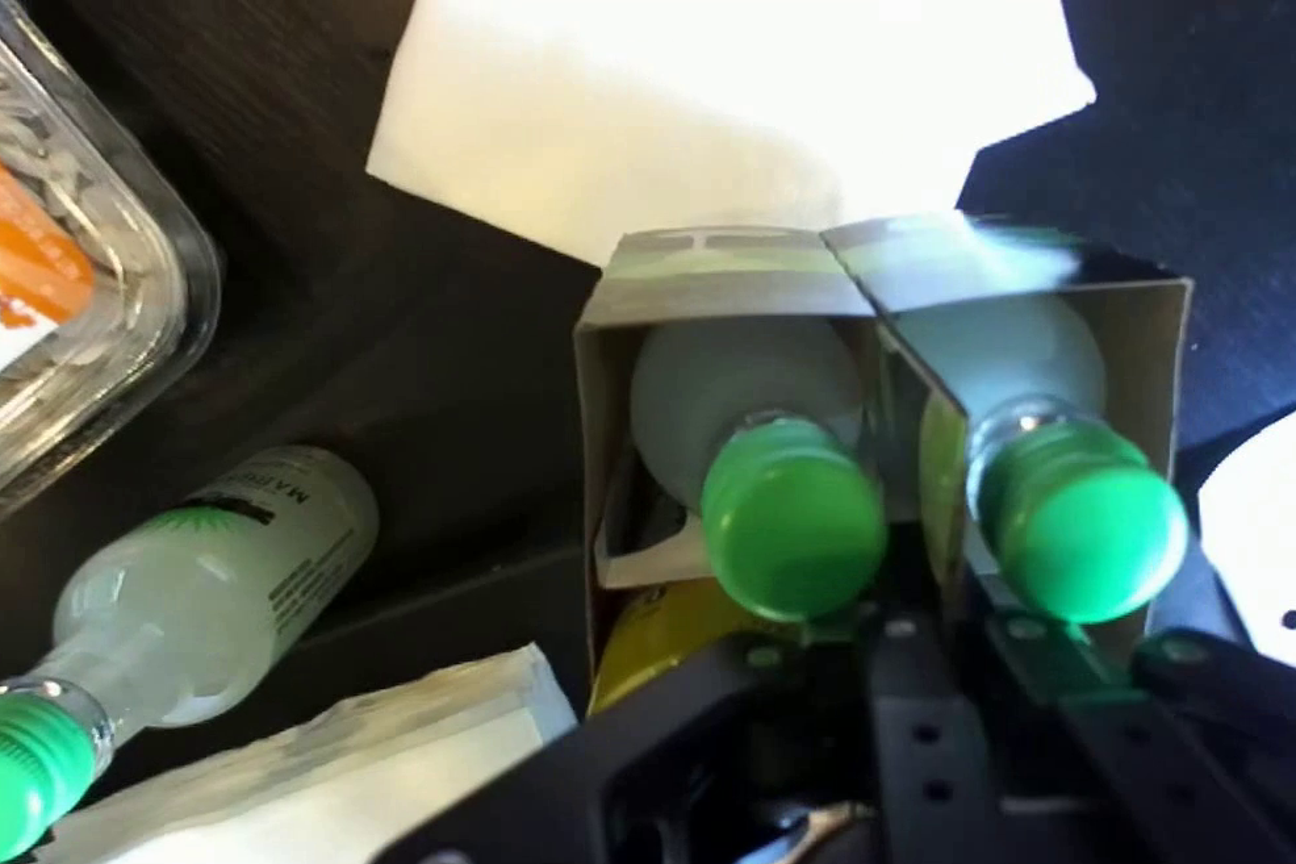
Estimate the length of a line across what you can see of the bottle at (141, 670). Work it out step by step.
Real span ≈ 4.3 cm
Endpoints: (75, 575), (179, 725)
Apparent span = √((179 - 75)² + (725 - 575)²) = 183 px
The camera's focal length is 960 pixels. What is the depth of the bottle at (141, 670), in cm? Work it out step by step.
Depth = focal length · real span / apparent span = 960 · 4.3 / 183 = 22.6 cm
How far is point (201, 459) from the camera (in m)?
0.317
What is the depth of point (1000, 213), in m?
0.310
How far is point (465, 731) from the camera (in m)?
0.256
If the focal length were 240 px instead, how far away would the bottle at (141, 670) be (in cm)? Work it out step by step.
Depth = focal length · real span / apparent span = 240 · 4.3 / 183 = 5.6 cm
